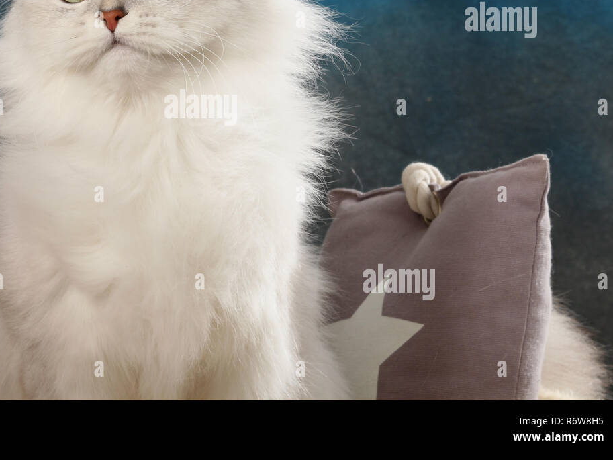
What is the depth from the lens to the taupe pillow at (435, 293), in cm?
83.3
